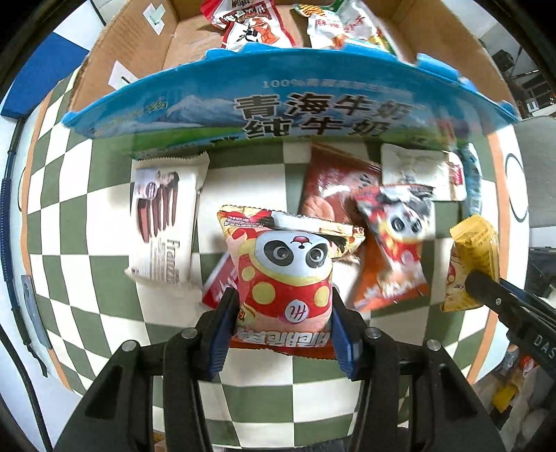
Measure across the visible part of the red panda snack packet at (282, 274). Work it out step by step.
Real size ≈ 6.9 cm
Endpoints: (270, 348), (292, 215)
Size in the image = sqrt((292 - 270)^2 + (348 - 215)^2) = 135 px
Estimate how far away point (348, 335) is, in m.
0.08
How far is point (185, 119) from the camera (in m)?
0.10
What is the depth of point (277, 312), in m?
0.09
